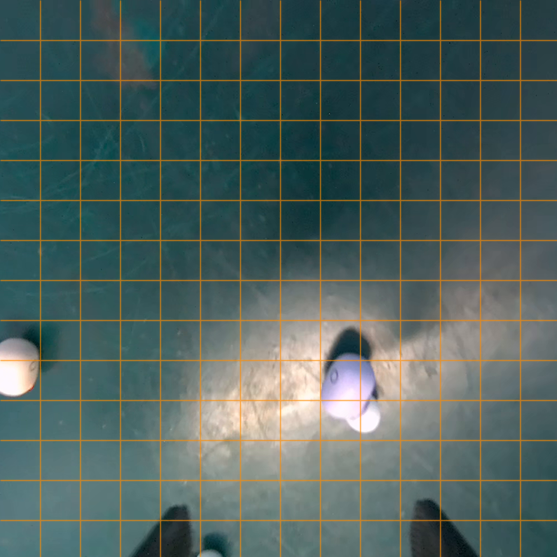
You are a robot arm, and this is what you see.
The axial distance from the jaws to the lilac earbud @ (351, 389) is 3.3 cm.
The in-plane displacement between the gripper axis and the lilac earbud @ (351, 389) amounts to 2.1 cm to the right and 1.3 cm up.
